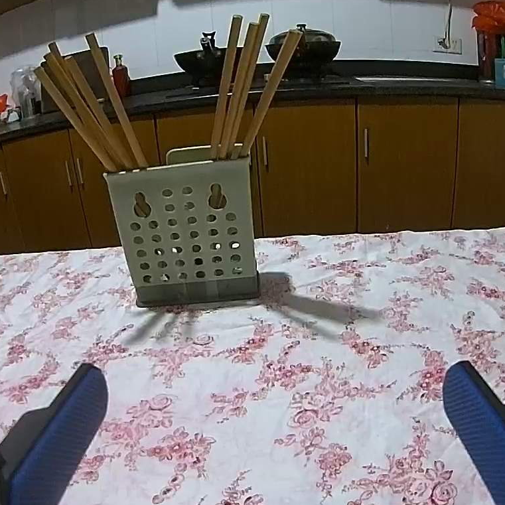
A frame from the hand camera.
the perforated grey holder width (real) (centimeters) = 12.9
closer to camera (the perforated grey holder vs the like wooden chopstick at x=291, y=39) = like wooden chopstick
